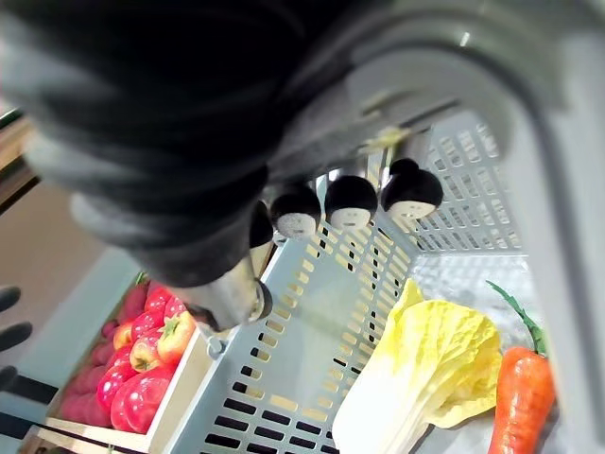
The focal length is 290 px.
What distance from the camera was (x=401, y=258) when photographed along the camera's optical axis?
0.349 meters

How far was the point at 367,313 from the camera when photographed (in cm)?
31.5

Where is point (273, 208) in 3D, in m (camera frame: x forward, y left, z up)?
(0.116, 0.009, 0.012)

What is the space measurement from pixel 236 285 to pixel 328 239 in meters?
0.209

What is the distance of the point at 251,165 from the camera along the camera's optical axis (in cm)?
6.1

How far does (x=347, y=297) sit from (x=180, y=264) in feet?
0.830

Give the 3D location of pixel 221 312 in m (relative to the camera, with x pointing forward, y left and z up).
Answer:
(0.093, 0.024, -0.024)

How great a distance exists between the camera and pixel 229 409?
8.78 inches

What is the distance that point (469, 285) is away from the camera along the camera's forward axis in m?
0.313

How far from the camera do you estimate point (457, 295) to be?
0.315 m

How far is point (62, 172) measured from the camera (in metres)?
0.050

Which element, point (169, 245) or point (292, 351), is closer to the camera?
point (169, 245)

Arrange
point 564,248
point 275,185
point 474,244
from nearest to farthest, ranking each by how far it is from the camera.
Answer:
point 564,248 → point 275,185 → point 474,244

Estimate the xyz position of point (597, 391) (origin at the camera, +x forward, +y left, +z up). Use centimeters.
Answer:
(5.5, -6.0, -3.0)

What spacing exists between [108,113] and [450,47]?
2.28 inches

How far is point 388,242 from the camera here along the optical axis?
33.7 cm

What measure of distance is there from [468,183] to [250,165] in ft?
0.862

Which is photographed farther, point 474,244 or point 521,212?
point 474,244

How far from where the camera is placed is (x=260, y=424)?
0.238 metres

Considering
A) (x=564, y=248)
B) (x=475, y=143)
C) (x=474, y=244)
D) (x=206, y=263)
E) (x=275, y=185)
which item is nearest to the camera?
(x=564, y=248)

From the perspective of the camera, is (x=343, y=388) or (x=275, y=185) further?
(x=343, y=388)

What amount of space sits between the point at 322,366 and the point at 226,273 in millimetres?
236

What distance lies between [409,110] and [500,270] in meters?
0.308
